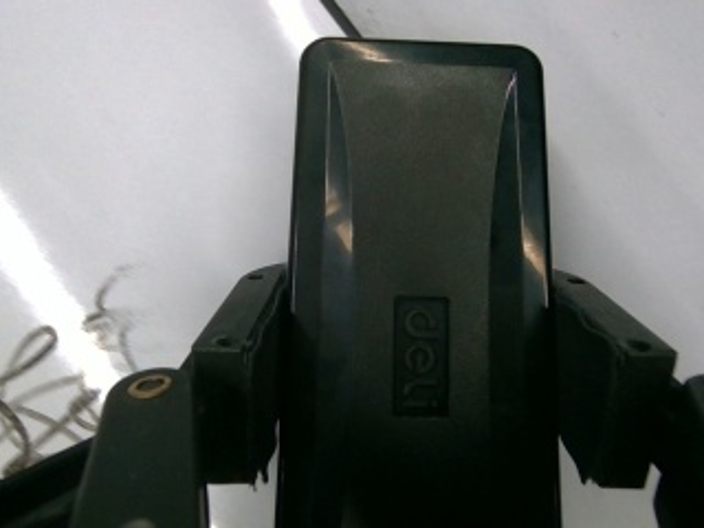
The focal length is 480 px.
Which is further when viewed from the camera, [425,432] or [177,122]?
[177,122]

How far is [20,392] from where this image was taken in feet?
0.36

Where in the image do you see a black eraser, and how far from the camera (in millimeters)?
[419, 273], 76 millimeters

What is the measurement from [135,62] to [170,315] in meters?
0.07

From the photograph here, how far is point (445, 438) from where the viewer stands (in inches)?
2.80

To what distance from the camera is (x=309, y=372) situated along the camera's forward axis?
0.244 feet

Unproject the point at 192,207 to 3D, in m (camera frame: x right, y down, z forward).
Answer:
(-0.039, -0.014, 0.119)

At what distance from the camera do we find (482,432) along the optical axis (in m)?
0.07

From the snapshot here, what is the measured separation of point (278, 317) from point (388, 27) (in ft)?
0.32

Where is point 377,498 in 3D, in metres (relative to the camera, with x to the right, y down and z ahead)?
(0.004, 0.035, 0.071)

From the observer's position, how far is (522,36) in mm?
137

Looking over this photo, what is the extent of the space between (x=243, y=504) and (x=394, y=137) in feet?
0.24

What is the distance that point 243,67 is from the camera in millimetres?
126

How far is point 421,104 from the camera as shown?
0.08m

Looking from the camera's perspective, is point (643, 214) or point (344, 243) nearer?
point (344, 243)

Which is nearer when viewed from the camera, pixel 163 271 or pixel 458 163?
pixel 458 163

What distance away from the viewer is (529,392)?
74mm

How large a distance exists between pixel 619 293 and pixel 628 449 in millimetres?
72
